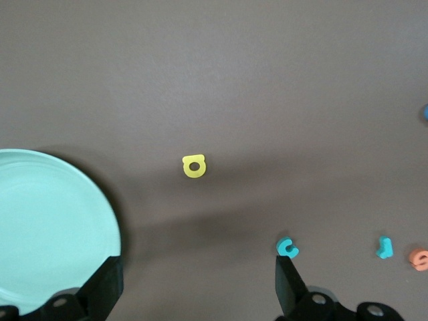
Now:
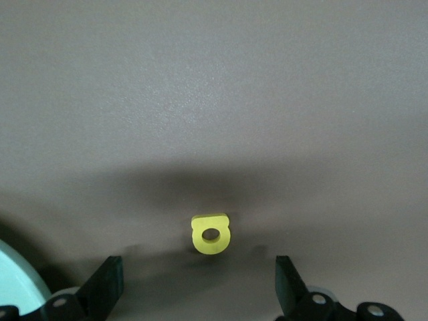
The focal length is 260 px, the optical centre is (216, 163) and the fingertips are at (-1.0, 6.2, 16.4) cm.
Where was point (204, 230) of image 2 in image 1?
[190, 163]
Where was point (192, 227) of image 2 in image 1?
[183, 162]
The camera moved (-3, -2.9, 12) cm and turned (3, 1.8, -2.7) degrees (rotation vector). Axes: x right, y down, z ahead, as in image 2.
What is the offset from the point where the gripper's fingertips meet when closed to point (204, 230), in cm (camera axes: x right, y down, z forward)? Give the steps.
Match in image 1: (190, 163)
Lens distortion: small
With the camera's turn undone = (190, 163) rotated by (-3, -1.8, 2.7) degrees = (181, 175)
Shift in y = 175 − 230 = -55 px
Pixels from centre = 175 − 163 = 12 px
Depth = (focal length × move down − pixels from centre × move ahead) ÷ shift = (260 × (-2.9) − 12 × 12) ÷ (-55) = (-754 − 144) ÷ (-55) = -898 ÷ (-55) = 16.3 cm
Right of the camera = (x − centre x) × depth ÷ focal length = (204 − 216) × 16.3 ÷ 260 = -0.8 cm
Down from the camera = (y − centre y) × depth ÷ focal length = (230 − 163) × 16.3 ÷ 260 = 4.2 cm
From the fingertips = (right, down, depth) − fingertips = (-0.8, 4.2, 16.3) − (-1.0, 6.2, 16.4) = (0.2, -2.0, -0.1) cm
Would closing now pinch that exact spot? no
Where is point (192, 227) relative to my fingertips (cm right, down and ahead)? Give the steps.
Match in image 1: (183, 162)
Lens distortion: small
With the camera's turn undone = (183, 162) rotated by (-3, -1.8, 2.7) degrees = (174, 174)
Shift in y = 174 − 227 = -53 px
Pixels from centre = 174 − 163 = 11 px
Depth = (focal length × move down − pixels from centre × move ahead) ÷ shift = (260 × (-2.9) − 11 × 12) ÷ (-53) = (-754 − 132) ÷ (-53) = -886 ÷ (-53) = 16.7 cm
Right of the camera = (x − centre x) × depth ÷ focal length = (192 − 216) × 16.7 ÷ 260 = -1.5 cm
Down from the camera = (y − centre y) × depth ÷ focal length = (227 − 163) × 16.7 ÷ 260 = 4.1 cm
From the fingertips = (right, down, depth) − fingertips = (-1.5, 4.1, 16.7) − (-1.0, 6.2, 16.4) = (-0.5, -2.1, 0.3) cm
Would closing now pinch that exact spot? no
